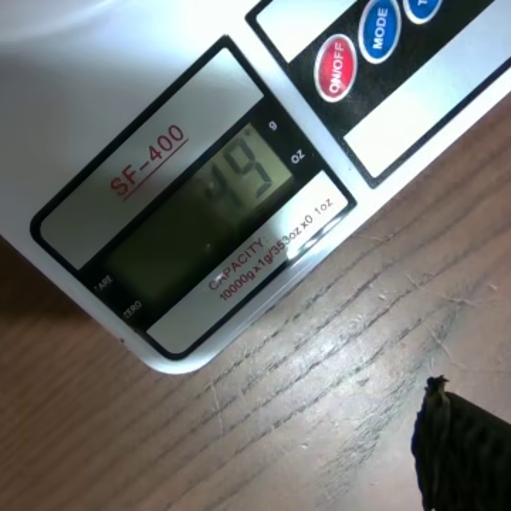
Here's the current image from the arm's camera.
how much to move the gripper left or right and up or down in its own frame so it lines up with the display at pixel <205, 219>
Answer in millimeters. right 1 mm / up 28 mm
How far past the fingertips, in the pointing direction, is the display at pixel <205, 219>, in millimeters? 41 mm
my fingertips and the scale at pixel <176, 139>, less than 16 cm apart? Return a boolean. true
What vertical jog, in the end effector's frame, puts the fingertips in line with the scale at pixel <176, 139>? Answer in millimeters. up 48 mm
